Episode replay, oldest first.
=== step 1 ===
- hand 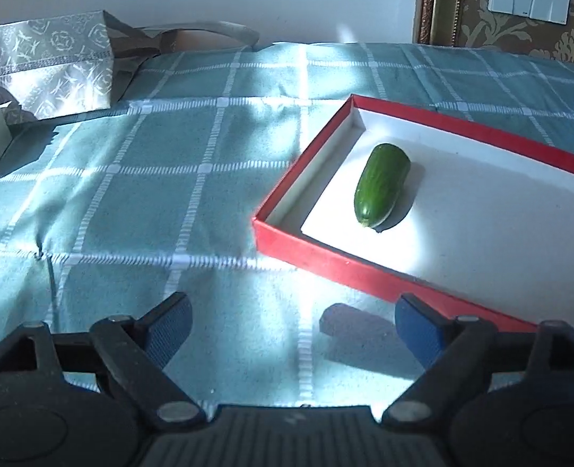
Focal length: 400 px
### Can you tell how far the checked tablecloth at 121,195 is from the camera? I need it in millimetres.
around 321 millimetres

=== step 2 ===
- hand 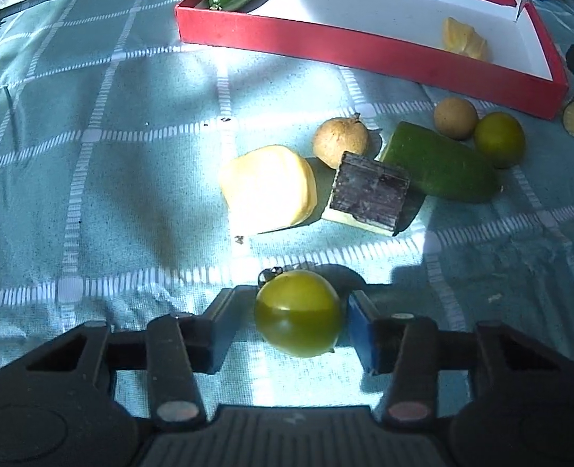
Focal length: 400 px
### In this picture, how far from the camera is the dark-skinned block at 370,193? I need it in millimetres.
around 174 millimetres

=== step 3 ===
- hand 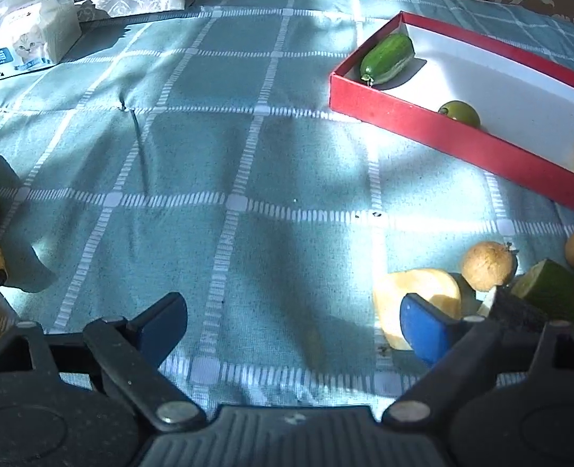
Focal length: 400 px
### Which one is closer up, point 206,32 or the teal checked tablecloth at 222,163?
the teal checked tablecloth at 222,163

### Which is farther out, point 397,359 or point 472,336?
point 397,359

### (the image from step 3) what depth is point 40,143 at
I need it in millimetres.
around 294 millimetres

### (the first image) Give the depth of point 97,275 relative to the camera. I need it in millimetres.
around 263 millimetres

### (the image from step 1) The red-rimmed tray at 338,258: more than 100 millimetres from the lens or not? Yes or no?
yes

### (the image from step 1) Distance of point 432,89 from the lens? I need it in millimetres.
around 423 millimetres

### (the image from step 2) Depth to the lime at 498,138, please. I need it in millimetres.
around 205 millimetres

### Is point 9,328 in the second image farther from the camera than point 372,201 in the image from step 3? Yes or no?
no

